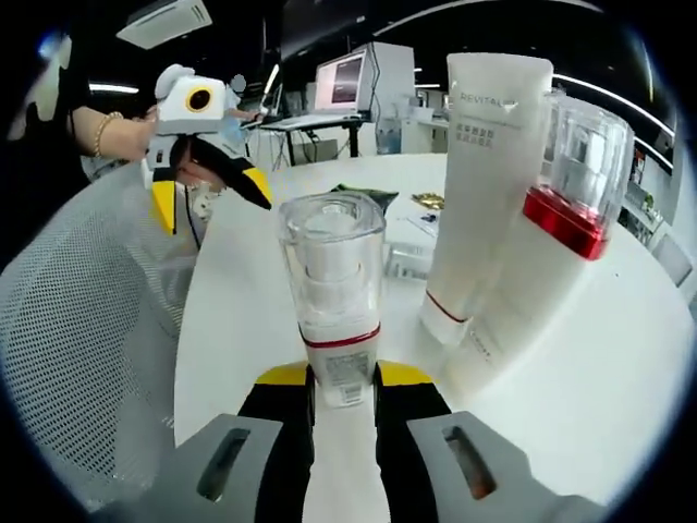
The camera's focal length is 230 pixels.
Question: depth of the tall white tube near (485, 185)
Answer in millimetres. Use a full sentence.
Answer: The camera's distance to the tall white tube near (485, 185) comes out to 90 millimeters.

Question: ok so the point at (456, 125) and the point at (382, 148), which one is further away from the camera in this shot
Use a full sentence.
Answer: Between the point at (456, 125) and the point at (382, 148), the greater distance from the camera belongs to the point at (382, 148).

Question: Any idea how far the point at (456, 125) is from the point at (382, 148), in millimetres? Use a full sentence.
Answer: The distance from the point at (456, 125) to the point at (382, 148) is 4170 millimeters.

